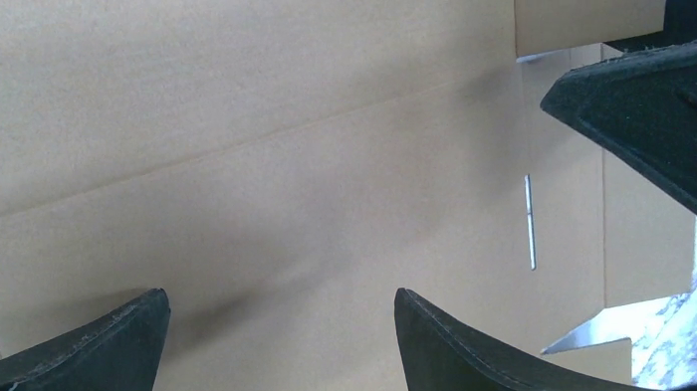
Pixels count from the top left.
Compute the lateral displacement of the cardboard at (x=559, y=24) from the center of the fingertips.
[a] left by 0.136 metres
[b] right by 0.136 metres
[b]

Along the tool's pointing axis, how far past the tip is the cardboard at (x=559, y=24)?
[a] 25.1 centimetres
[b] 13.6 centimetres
[b]

